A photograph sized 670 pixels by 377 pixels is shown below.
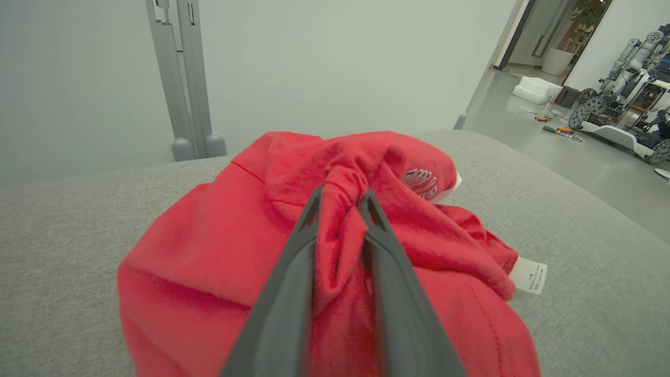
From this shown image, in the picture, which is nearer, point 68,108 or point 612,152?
point 68,108

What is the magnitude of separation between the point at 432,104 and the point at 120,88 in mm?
854

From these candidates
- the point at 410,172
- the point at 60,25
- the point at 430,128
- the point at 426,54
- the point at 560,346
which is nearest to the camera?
the point at 410,172

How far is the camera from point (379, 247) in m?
0.075

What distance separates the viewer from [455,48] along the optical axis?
78.4cm

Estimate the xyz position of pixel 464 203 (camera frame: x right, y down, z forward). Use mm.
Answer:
(163, 29, 320)

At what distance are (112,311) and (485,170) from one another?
47.8 cm

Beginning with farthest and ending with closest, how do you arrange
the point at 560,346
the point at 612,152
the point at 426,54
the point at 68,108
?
the point at 612,152 > the point at 426,54 > the point at 68,108 > the point at 560,346

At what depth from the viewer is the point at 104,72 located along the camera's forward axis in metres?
0.422

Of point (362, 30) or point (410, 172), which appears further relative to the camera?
point (362, 30)

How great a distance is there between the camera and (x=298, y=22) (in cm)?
52.8

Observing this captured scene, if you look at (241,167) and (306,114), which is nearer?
(241,167)

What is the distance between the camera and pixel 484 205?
32.5 cm

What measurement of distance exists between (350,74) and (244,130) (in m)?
0.305

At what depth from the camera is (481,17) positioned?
76.1cm

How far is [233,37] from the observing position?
49.0cm

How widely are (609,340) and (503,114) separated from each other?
2.274 metres

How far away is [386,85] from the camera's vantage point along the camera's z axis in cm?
73.8

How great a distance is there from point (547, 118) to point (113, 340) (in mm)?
2919

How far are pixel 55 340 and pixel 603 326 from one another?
41.2 centimetres

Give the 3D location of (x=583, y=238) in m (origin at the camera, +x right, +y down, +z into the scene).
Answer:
(0.317, 0.074, 0.312)

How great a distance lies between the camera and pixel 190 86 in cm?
50.5

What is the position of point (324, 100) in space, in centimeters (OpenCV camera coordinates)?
(-2.6, -21.0, 66.7)
